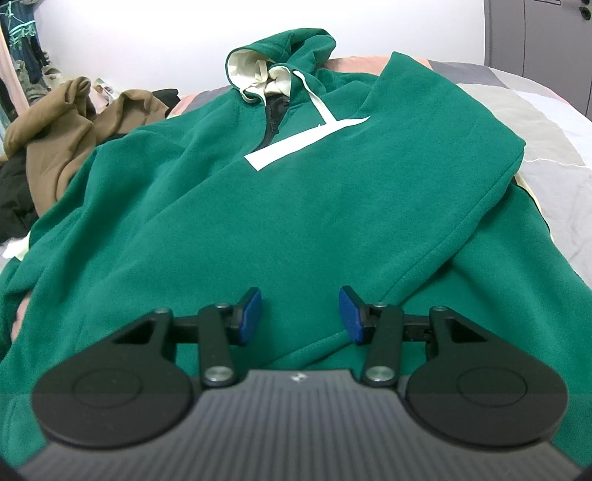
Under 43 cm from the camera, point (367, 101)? yep
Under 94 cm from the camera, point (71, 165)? yep
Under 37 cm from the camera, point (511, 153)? yep
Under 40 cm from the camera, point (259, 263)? yep
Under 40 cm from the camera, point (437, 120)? yep
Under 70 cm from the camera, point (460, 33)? nope
